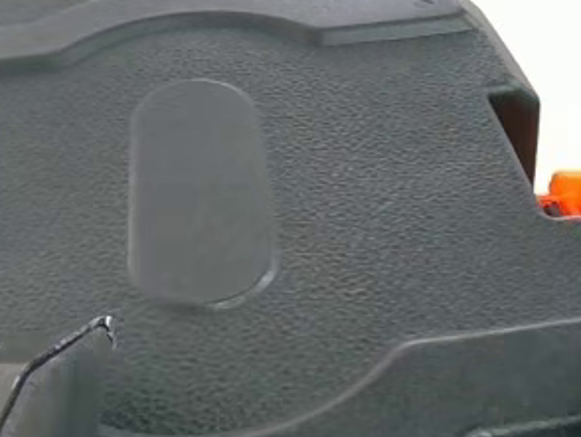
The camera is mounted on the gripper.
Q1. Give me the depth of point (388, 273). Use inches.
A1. Approximately 4.5 in

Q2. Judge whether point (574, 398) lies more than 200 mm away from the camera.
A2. No

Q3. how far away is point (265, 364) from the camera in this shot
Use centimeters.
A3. Approximately 10.4 cm

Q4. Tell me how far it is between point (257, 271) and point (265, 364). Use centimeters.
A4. Approximately 1.7 cm

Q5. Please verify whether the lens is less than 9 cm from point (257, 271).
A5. No

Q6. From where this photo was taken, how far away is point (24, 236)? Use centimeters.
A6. Approximately 12.4 cm

